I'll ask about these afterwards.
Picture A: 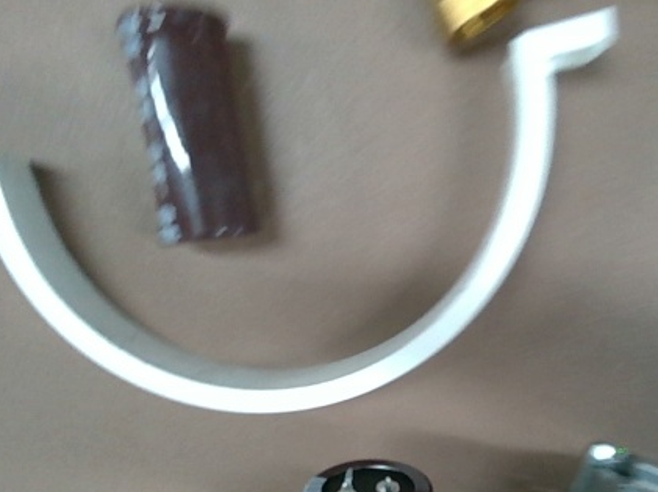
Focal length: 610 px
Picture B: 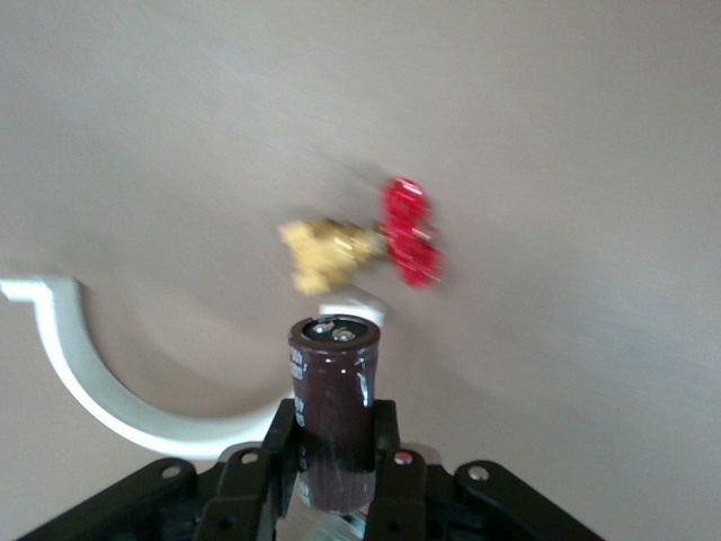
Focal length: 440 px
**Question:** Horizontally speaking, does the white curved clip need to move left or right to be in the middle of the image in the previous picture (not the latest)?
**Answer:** Right

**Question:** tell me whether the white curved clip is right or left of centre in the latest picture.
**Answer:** Left

